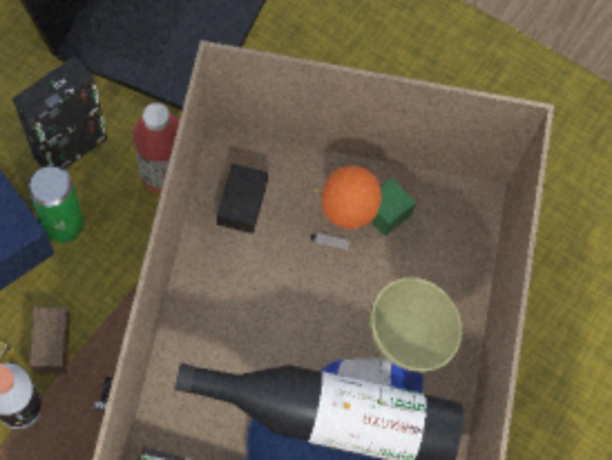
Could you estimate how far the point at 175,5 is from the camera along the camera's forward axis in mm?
1633

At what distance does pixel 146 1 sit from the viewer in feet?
5.360

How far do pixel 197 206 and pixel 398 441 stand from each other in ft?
1.415

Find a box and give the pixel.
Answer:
[61, 115]

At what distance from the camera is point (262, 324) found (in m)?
1.489

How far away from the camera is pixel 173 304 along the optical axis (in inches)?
58.69

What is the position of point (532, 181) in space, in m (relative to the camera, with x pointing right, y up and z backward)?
(0.249, 0.053, -1.376)

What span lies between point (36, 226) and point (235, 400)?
13.63 inches

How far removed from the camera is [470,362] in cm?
148.8

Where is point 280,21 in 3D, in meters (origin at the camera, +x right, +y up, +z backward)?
(-0.035, 0.284, -1.648)

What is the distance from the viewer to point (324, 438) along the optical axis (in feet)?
4.200

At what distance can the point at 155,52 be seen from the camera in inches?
63.24

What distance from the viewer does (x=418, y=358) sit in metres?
1.346

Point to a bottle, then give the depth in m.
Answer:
(12, 396), 1.324 m

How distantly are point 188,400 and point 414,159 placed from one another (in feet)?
1.370
